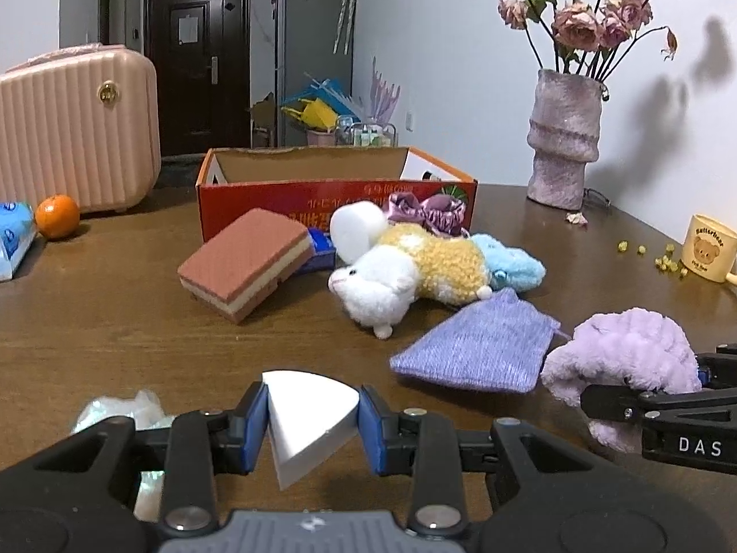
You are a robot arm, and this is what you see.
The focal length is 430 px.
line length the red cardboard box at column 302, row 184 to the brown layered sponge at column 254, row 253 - 13.9 cm
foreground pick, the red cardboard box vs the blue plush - the blue plush
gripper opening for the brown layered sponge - 10.3 cm
